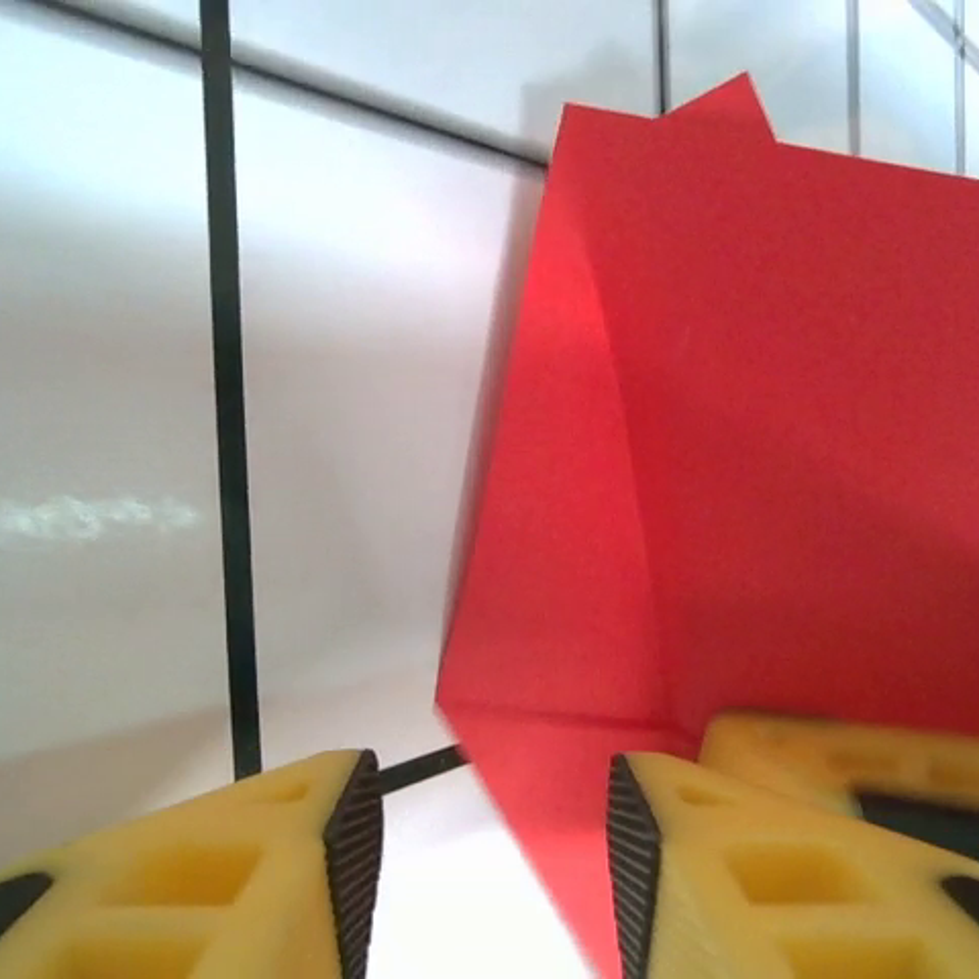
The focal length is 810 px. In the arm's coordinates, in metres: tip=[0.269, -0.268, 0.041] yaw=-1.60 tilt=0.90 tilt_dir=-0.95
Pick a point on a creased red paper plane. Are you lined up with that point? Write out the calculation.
Creased red paper plane: at (816, 447)
Spot straight below the gripper: (342, 737)
Offset right in the picture ≈ 0.052 m
Offset up in the picture ≈ 0.042 m
Picture right, in the arm's axes = (cos(yaw), sin(yaw)) = (cos(-1.60), sin(-1.60)) = (-0.029, -1.000)
Picture up, in the arm's axes = (-sin(yaw), cos(yaw)) = (1.000, -0.029)
Move = offset right × picture right + offset up × picture up = 0.052 × (-0.029, -1.000) + 0.042 × (1.000, -0.029) = (0.040, -0.053) m
Target = tip + move = (0.269, -0.268) + (0.040, -0.053) = (0.309, -0.321) m
Length of the move = √(0.040² + (-0.053)²) = 0.066 m
Lined up (within 0.02 m)? 0.066 ≥ 0.02, so no
